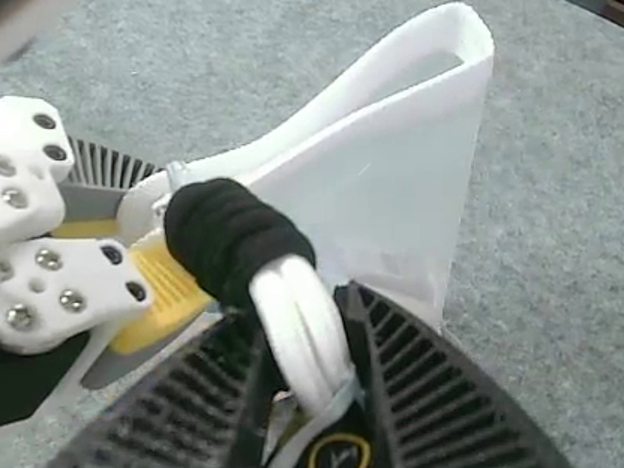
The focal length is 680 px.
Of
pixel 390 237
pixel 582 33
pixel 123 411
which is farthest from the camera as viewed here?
pixel 582 33

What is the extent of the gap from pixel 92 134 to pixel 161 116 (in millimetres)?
43

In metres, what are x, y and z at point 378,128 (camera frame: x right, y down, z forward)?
(0.016, -0.025, 0.160)

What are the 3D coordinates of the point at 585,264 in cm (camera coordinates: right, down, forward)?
(15.6, 1.8, 38.1)

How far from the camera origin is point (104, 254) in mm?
161

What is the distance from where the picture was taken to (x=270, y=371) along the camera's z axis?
0.384 feet

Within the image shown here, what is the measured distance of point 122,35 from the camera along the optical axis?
471mm

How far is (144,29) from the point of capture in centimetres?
47.2

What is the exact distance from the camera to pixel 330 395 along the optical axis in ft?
0.385

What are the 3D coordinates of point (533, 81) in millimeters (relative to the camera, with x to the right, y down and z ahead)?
(148, -101, 441)

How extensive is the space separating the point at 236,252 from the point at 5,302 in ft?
0.150

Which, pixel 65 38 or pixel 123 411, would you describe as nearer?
pixel 123 411

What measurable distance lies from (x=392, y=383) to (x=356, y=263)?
0.078 m

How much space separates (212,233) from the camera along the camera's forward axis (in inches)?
5.02

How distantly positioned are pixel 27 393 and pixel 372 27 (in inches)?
14.95

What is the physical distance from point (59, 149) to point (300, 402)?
0.311 ft

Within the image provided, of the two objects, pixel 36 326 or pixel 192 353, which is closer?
pixel 192 353

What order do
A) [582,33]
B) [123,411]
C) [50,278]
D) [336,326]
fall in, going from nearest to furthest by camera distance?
1. [123,411]
2. [336,326]
3. [50,278]
4. [582,33]

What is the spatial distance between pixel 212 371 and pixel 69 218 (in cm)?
9.0

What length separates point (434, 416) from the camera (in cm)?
9.6

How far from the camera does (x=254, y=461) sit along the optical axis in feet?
0.351

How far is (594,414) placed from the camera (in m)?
0.343

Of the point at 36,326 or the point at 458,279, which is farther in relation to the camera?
the point at 458,279
